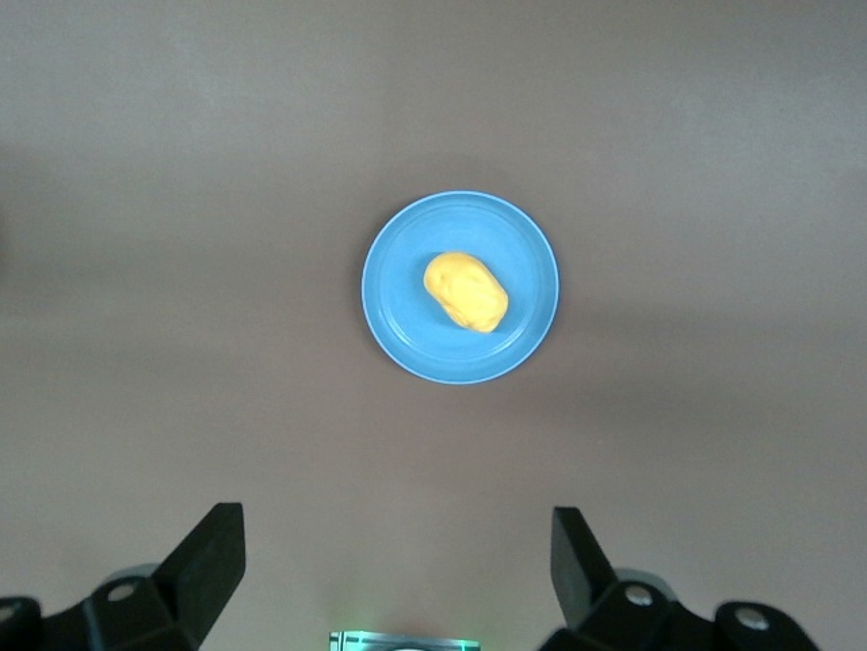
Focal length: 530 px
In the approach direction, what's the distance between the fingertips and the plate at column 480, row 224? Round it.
15 inches

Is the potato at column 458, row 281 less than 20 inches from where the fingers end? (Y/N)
Y

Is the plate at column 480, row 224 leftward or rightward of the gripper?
right

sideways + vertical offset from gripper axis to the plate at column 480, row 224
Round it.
right 2 inches; up 5 inches

